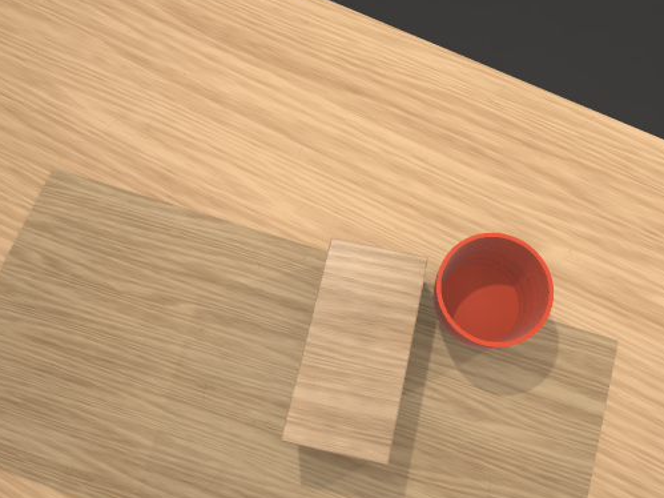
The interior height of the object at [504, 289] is 1.9 inches.
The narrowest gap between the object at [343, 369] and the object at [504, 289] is 0.3 inches.
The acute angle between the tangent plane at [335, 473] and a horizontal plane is 0 degrees.
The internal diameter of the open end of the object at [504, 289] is 2.5 inches.
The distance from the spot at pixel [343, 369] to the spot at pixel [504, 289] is 5.1 inches.
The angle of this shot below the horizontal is 72 degrees.
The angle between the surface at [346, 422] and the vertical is 90 degrees.
